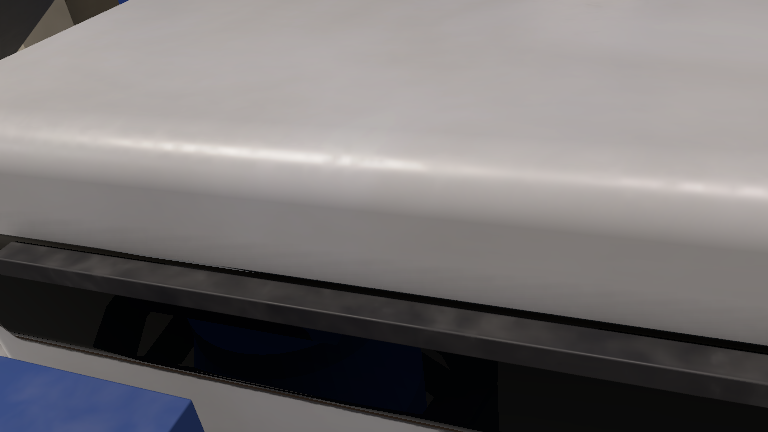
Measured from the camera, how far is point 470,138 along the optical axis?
19.50 inches

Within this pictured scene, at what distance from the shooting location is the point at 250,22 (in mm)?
823

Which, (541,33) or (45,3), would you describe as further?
(45,3)

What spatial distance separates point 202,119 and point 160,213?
98mm

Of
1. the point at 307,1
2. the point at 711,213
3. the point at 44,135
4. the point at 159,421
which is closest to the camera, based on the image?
the point at 711,213

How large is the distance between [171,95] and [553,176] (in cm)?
39.1

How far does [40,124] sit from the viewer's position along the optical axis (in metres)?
0.62

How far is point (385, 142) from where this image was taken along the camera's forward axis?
511mm

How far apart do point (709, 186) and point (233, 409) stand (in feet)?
1.87

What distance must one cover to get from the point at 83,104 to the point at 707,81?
0.59 meters

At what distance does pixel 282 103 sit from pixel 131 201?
0.17 m

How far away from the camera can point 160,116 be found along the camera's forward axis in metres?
0.59

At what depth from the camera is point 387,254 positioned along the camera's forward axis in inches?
20.92

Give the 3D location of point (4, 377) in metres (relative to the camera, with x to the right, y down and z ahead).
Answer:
(-0.333, 0.142, 0.555)

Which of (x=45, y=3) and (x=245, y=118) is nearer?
(x=245, y=118)

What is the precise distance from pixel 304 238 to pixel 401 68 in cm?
20.4

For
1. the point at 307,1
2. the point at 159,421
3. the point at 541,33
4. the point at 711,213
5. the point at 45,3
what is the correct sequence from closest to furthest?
the point at 711,213 < the point at 159,421 < the point at 541,33 < the point at 307,1 < the point at 45,3

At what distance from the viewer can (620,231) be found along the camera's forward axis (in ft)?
1.47

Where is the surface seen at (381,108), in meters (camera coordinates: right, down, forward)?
(-0.002, -0.095, 0.557)

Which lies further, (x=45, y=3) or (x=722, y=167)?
(x=45, y=3)

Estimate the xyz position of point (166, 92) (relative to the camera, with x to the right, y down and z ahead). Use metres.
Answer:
(-0.222, -0.126, 0.644)

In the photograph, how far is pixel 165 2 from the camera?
0.96m

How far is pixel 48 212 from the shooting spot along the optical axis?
0.65 m
